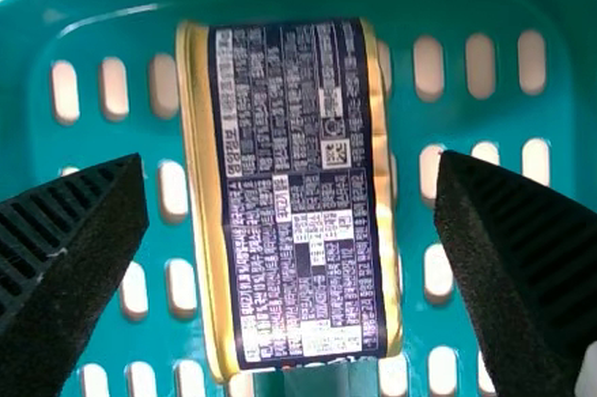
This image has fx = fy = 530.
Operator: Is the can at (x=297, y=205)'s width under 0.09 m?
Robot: yes
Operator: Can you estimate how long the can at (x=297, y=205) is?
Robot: 0.091 m
